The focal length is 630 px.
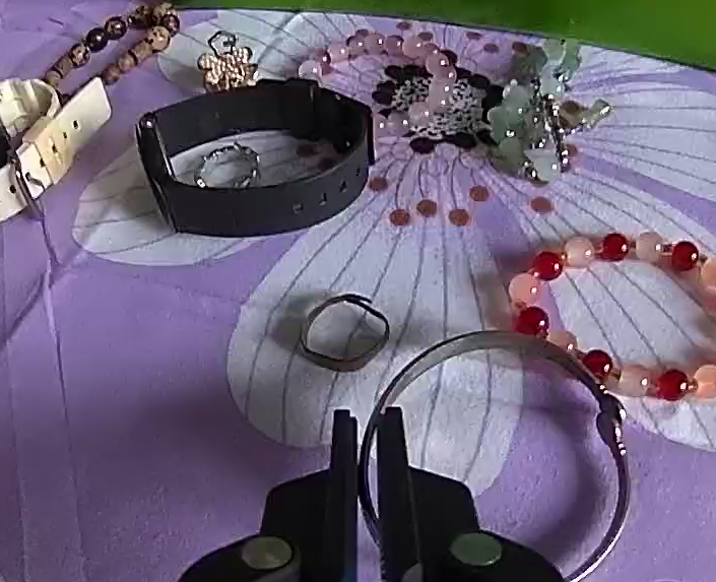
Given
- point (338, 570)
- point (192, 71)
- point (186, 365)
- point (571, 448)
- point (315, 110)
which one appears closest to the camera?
point (338, 570)

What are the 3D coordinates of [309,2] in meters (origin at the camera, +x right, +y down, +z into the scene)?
(-0.021, -0.121, 0.244)

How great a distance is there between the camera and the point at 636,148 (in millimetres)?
180

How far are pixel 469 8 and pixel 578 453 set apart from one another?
0.557 feet

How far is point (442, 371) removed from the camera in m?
0.148

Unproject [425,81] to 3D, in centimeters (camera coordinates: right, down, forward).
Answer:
(2.4, -7.4, 21.2)

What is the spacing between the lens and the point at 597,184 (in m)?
0.174

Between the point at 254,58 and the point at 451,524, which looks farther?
the point at 254,58

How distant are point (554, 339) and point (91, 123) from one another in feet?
0.570

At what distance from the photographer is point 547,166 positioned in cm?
17.6

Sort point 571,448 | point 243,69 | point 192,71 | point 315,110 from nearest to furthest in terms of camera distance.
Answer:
point 571,448 → point 315,110 → point 243,69 → point 192,71

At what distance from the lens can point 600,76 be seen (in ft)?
0.658

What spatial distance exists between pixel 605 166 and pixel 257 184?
109mm

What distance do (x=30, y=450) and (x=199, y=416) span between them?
0.165 feet

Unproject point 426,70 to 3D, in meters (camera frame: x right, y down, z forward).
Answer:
(0.025, -0.080, 0.216)

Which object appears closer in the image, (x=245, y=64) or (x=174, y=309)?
(x=174, y=309)

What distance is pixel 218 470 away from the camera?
140 mm

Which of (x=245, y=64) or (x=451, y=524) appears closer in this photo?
(x=451, y=524)

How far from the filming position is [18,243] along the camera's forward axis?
0.194 meters

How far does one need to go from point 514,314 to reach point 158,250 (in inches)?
4.14

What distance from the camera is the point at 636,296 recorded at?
151 mm

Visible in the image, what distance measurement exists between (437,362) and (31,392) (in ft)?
0.368

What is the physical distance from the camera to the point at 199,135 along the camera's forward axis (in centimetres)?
19.9
